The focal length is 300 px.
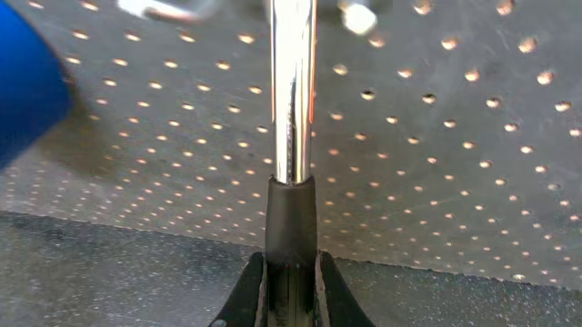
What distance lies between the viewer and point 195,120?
0.17 meters

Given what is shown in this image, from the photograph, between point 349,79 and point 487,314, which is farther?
point 487,314

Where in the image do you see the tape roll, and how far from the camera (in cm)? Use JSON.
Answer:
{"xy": [26, 82], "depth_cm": 15.1}

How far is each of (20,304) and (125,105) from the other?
25.8 centimetres

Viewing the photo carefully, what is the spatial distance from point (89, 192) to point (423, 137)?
28.3 cm

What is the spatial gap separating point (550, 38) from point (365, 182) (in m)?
0.11

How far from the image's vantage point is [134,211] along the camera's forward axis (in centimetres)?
28.8

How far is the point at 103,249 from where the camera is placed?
30.6cm

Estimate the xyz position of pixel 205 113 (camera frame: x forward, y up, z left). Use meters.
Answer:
(0.167, 0.030, 0.047)

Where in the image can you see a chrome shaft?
(294, 100)

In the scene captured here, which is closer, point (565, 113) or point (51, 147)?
point (565, 113)

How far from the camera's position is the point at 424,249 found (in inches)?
9.32

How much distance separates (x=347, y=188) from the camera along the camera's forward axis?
0.633 ft

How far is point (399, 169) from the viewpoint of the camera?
16.8 cm

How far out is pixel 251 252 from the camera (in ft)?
0.95

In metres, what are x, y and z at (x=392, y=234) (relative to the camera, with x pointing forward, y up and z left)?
(0.228, -0.053, -0.079)

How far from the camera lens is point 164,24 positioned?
0.431ft

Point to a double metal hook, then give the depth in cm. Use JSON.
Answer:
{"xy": [359, 16], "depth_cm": 10.8}

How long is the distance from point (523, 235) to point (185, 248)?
0.927 ft

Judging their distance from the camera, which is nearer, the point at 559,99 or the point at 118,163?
the point at 559,99
